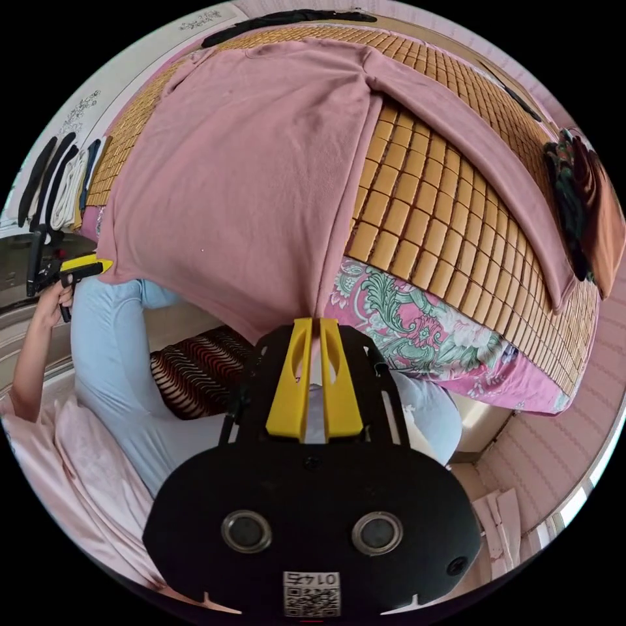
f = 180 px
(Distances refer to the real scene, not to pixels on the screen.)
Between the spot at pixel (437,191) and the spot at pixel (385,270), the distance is 0.113 m.
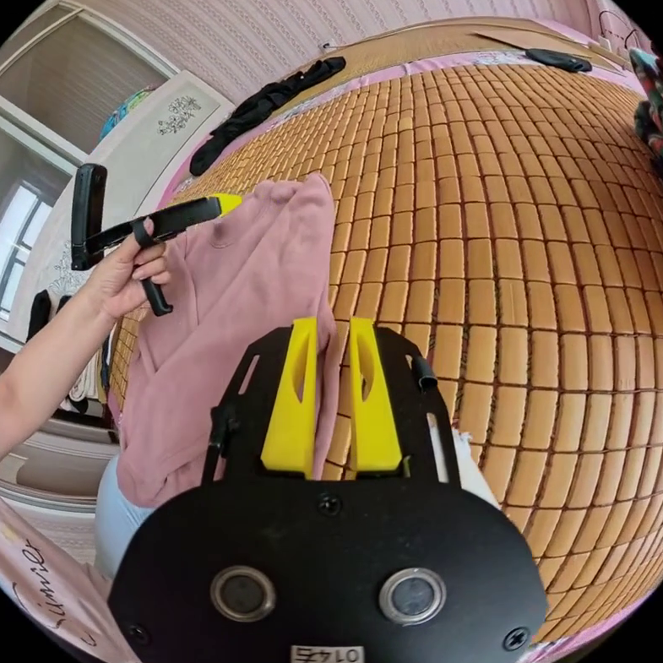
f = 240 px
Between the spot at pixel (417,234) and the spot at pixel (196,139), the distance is 1.473 m.
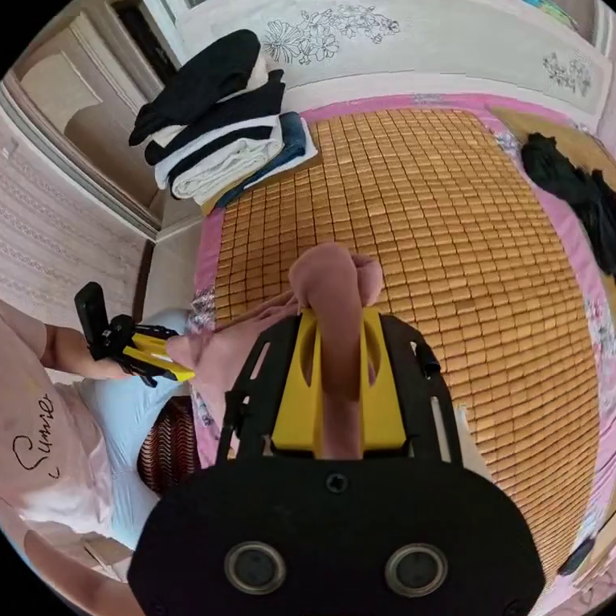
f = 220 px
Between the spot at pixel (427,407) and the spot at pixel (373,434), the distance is 0.020 m.
